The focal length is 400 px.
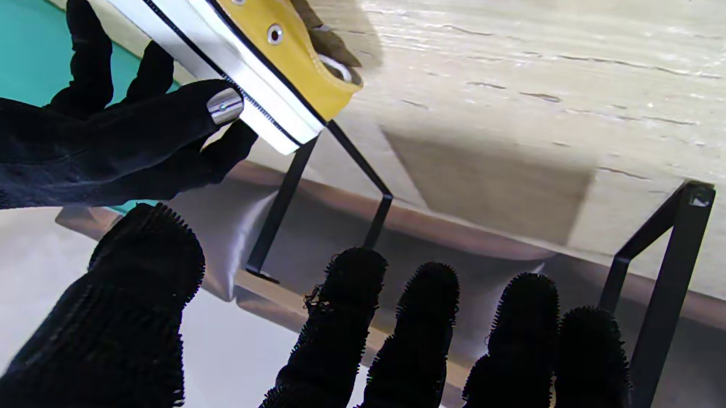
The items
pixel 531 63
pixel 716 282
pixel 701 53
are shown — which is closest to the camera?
pixel 701 53

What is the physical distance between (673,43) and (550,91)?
0.058 meters

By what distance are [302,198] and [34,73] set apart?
327mm

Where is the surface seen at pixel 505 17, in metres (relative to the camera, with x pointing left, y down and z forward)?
(-0.061, -0.079, 0.177)

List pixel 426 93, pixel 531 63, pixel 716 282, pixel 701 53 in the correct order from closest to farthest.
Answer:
1. pixel 701 53
2. pixel 531 63
3. pixel 426 93
4. pixel 716 282

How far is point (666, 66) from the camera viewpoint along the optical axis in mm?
163

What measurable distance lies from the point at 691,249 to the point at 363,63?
0.218 m

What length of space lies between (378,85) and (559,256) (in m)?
0.316

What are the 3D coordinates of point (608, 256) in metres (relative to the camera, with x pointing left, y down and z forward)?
(-0.245, 0.053, 0.396)

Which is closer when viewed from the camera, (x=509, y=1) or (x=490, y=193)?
(x=509, y=1)

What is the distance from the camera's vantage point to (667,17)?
14.5cm

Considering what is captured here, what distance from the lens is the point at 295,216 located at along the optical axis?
1.906 feet

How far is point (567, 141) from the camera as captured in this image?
0.792 ft

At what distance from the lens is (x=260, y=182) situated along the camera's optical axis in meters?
0.602

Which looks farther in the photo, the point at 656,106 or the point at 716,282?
the point at 716,282

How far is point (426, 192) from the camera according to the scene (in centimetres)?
45.7

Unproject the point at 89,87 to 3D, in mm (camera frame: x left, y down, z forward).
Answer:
(161, -68, 238)

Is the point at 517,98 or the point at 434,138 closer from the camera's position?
the point at 517,98

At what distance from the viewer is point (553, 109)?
0.219m

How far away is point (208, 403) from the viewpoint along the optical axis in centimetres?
50.6

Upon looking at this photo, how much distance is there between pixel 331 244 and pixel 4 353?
50.3cm

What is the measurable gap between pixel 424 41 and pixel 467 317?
0.354 metres

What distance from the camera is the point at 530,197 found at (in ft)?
1.140
